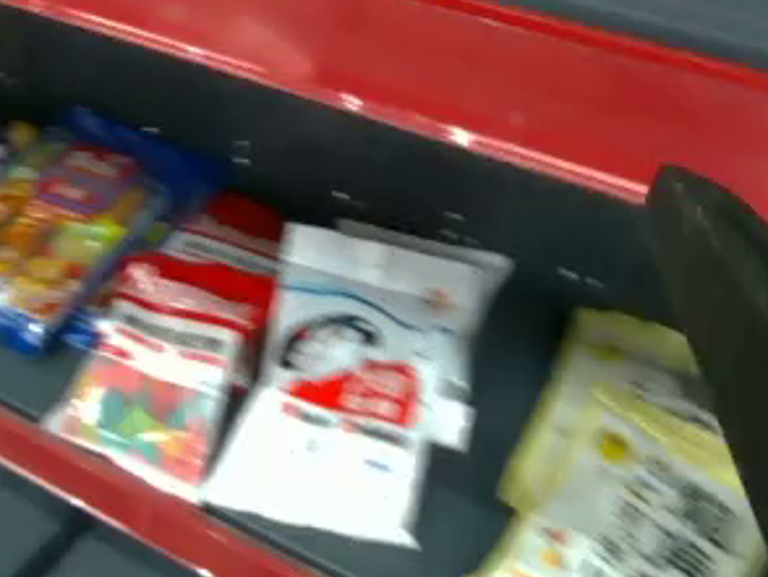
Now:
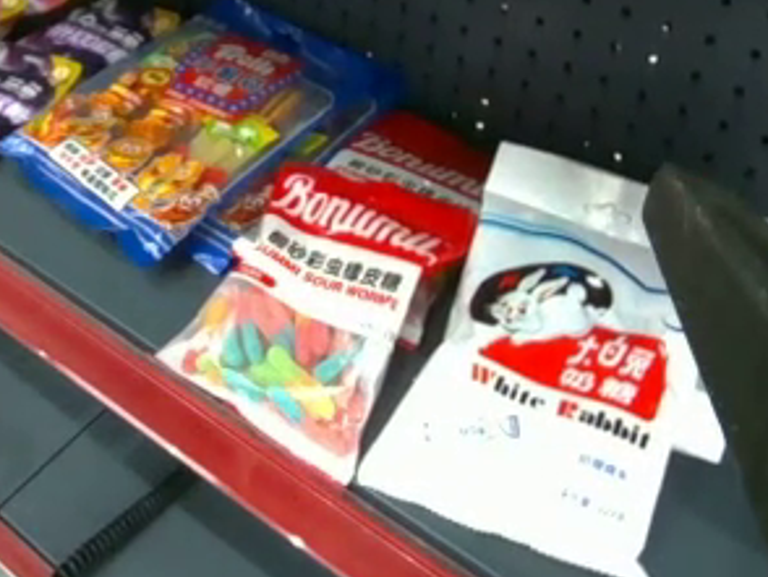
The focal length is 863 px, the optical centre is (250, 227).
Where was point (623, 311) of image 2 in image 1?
[386, 346]
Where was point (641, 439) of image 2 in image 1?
[403, 442]
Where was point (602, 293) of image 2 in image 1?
[370, 334]
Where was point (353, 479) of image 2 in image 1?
[203, 500]
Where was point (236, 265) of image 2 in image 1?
[98, 344]
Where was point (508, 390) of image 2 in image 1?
[308, 418]
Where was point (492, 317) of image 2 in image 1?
[292, 363]
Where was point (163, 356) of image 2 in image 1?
[45, 423]
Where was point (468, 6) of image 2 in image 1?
[264, 110]
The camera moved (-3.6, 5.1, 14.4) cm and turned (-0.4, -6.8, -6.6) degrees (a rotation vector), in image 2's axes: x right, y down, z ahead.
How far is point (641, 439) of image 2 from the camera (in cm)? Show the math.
Match in image 1: (403, 442)
Lens distortion: small
Corrected for the turn = (403, 442) rotated by (0.4, 6.8, 6.6) degrees = (484, 464)
Disparity in x = 484 - 641 = -157 px
Pixels from centre = 484 - 250 = 234 px
Depth = (focal length * move right - pixels from centre * move ahead) / disparity = (863 * (-3.6) - 234 * 14.4) / (-157) = (-3106.8 - 3369.6) / (-157) = -6476.4 / (-157) = 41.3 cm
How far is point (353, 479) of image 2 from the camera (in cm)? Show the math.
Match in image 1: (203, 500)
Lens distortion: small
Corrected for the turn = (203, 500) rotated by (0.4, 6.8, 6.6) degrees = (275, 492)
Disparity in x = 275 - 353 = -78 px
Pixels from centre = 275 - 250 = 25 px
Depth = (focal length * move right - pixels from centre * move ahead) / disparity = (863 * (-3.6) - 25 * 14.4) / (-78) = (-3106.8 - 360) / (-78) = -3466.8 / (-78) = 44.4 cm
